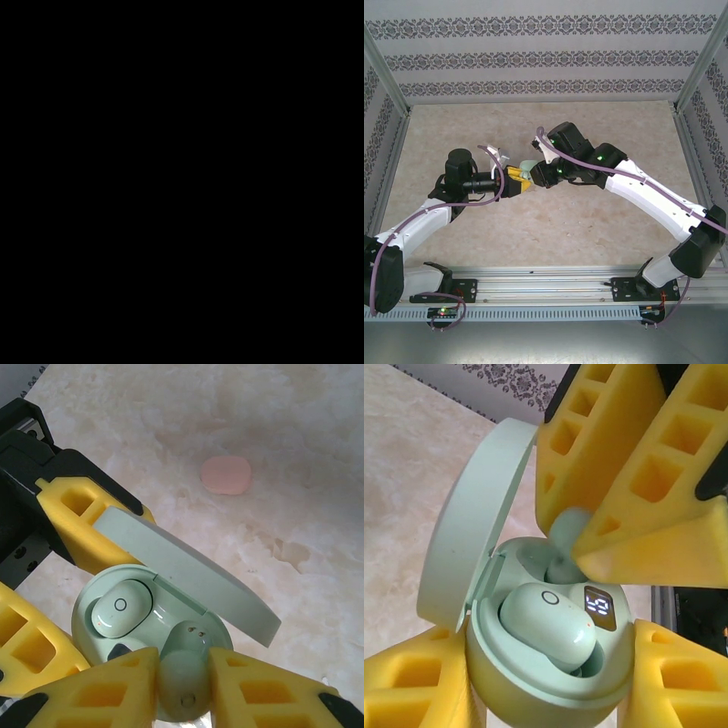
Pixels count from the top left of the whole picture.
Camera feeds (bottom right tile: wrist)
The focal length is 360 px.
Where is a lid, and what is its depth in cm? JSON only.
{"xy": [466, 542], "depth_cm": 6.8}
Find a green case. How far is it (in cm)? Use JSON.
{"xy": [490, 660], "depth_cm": 6.7}
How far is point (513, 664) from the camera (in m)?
0.066
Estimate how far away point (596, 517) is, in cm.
8.8
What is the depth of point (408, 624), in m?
0.319
